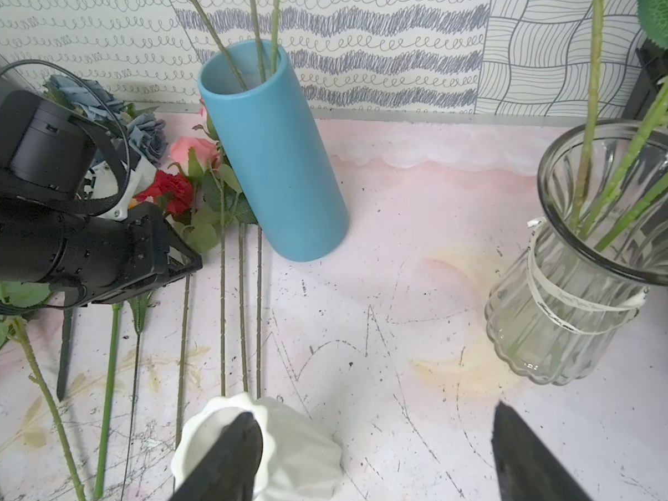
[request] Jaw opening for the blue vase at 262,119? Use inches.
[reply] About 3.1 inches
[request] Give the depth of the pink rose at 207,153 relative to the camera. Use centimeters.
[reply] About 49.2 centimeters
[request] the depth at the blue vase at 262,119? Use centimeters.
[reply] About 28.1 centimeters
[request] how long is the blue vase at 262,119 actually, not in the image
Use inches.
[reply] About 8.4 inches
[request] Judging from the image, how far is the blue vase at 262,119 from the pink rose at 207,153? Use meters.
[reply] About 0.250 meters
